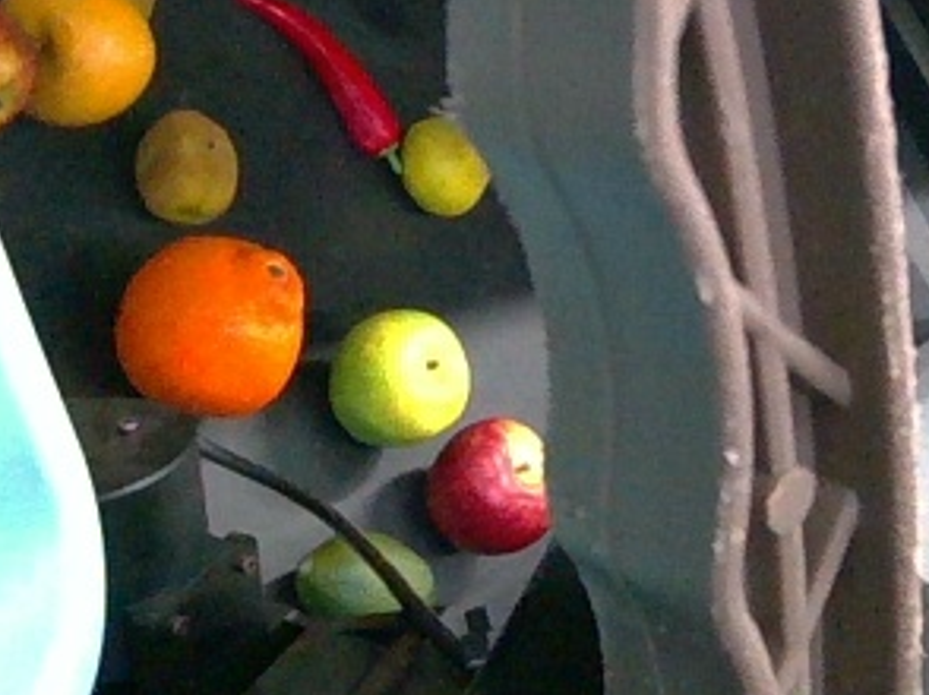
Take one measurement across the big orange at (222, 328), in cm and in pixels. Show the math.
Real span ≈ 9.0 cm
Endpoints: (123, 295), (297, 353)
Span in pixels = √((297 - 123)² + (353 - 295)²) = 183 px
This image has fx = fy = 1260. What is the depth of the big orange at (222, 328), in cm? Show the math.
Depth = focal length · real span / span in pixels = 1260 · 9.0 / 183 = 62.0 cm
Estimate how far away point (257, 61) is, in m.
0.832
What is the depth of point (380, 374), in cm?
71.4
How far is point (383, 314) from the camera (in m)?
0.738
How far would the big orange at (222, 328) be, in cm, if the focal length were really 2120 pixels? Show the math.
Depth = focal length · real span / span in pixels = 2120 · 9.0 / 183 = 104.3 cm
